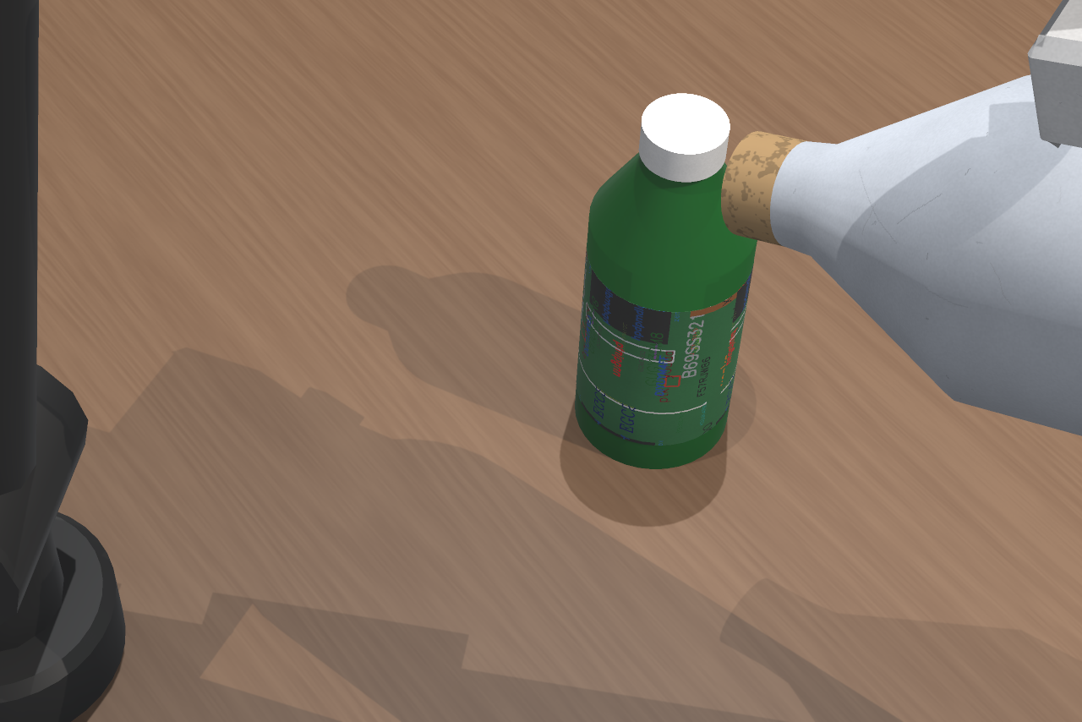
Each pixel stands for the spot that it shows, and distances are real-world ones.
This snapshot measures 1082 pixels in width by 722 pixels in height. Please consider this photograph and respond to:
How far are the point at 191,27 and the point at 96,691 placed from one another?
1.180ft

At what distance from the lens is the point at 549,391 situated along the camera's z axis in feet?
2.63

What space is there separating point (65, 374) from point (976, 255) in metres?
0.43

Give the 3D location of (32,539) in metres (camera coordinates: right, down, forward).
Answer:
(-0.158, 0.056, 0.628)

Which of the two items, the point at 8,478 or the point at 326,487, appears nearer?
the point at 8,478

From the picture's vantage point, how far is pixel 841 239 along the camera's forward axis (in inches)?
20.81

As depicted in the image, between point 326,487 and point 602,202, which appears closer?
point 602,202

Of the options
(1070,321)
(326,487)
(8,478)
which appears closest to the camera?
(1070,321)

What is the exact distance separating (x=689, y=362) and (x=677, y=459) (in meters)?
0.06

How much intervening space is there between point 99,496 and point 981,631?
0.33 m

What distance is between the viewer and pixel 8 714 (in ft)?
2.21

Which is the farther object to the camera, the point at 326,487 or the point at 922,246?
the point at 326,487

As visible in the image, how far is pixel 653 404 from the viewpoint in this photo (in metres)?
0.75

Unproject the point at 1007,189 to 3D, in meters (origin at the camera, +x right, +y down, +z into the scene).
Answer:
(0.112, -0.041, 0.484)

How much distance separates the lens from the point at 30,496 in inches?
24.69

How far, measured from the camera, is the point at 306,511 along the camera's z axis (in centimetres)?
76.1

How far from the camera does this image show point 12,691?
0.67 meters

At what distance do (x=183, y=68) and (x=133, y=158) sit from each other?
6.1 cm

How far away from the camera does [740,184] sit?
1.826ft

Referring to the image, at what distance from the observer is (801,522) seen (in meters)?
0.77

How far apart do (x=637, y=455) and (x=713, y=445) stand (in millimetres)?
32

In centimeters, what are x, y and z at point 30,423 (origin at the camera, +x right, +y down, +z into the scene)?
(-15.4, 1.9, 60.8)

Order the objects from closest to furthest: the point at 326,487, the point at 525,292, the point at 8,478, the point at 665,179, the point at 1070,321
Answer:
the point at 1070,321
the point at 8,478
the point at 665,179
the point at 326,487
the point at 525,292
